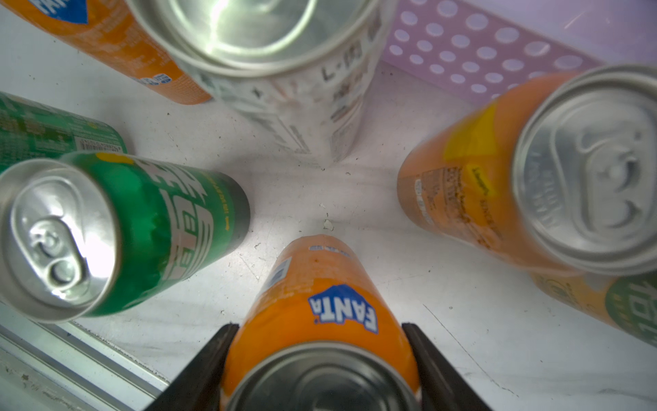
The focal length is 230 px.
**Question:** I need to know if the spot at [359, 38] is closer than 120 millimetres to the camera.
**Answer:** Yep

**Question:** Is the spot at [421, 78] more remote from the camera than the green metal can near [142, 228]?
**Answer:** Yep

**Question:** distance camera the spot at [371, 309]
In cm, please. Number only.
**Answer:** 6.9

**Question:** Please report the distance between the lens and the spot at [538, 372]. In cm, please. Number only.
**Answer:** 17.9

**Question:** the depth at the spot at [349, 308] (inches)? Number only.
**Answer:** 2.6

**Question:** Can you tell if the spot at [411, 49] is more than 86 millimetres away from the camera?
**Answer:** Yep

